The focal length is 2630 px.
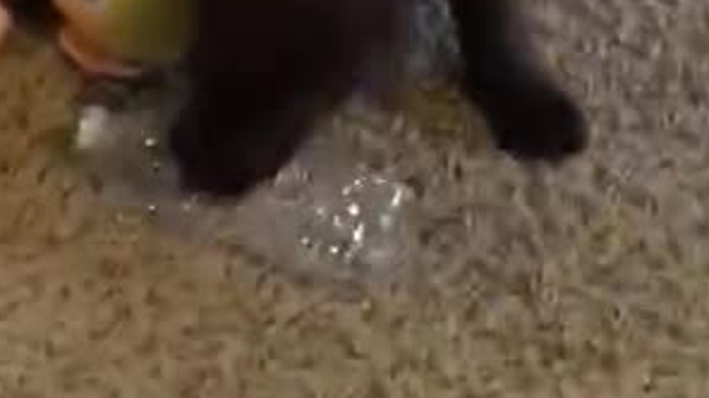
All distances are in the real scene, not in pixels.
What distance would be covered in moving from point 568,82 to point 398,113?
105 mm

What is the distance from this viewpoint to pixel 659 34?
1.55m

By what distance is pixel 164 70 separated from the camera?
4.75ft

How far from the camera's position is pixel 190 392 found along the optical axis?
132 cm

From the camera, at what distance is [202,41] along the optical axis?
4.39 feet

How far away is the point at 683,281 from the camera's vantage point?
4.64ft

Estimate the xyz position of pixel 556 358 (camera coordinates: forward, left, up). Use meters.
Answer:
(1.37, -0.11, -0.08)

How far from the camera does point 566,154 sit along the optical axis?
146 cm

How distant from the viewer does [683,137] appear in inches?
58.7

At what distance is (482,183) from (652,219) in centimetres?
10

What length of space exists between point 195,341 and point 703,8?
0.41 metres

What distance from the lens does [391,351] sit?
1.36m

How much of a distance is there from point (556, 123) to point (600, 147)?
0.12 feet

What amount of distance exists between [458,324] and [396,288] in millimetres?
39

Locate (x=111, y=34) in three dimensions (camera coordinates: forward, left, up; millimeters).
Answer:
(1423, 132, 89)

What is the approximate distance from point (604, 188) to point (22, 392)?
0.35 meters

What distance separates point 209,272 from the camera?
1379 millimetres

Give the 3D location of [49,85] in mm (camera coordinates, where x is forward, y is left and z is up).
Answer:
(1461, 170, 63)
